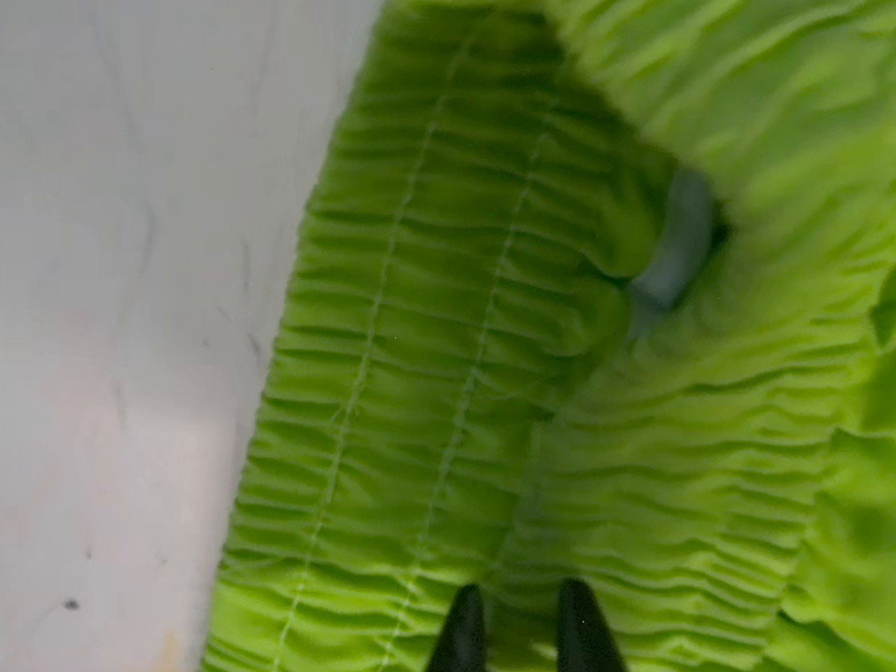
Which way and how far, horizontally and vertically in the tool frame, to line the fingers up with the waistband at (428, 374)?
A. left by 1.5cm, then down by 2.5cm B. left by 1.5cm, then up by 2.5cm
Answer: B.
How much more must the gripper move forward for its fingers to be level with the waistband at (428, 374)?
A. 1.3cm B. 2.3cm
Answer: B.
